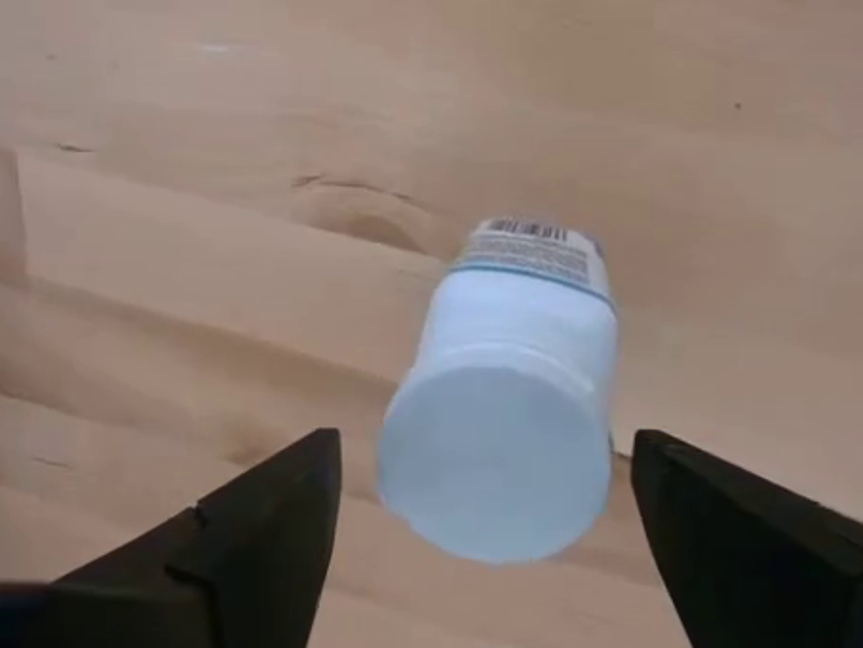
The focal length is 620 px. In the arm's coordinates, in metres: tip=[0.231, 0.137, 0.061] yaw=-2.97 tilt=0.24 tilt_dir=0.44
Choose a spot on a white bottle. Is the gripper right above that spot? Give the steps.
White bottle: pixel (493, 443)
Where the gripper would land: (495, 454)
Error right in the image: about 0.001 m
Error up in the image: about 0.008 m
Image right, in the arm's axes = (cos(yaw), sin(yaw)) = (cos(-2.97), sin(-2.97)) = (-0.985, -0.171)
Image up, in the arm's axes = (-sin(yaw), cos(yaw)) = (0.171, -0.985)
Move = error right * image right + error up * image up = 0.001 * (-0.985, -0.171) + 0.008 * (0.171, -0.985) = (0.000, -0.008) m
Target = tip + move = (0.231, 0.137) + (0.000, -0.008) = (0.231, 0.129) m
Distance to move = sqrt(0.000^2 + (-0.008)^2) = 0.008 m
Lined up (within 0.02 m)? 0.008 < 0.02, so yes
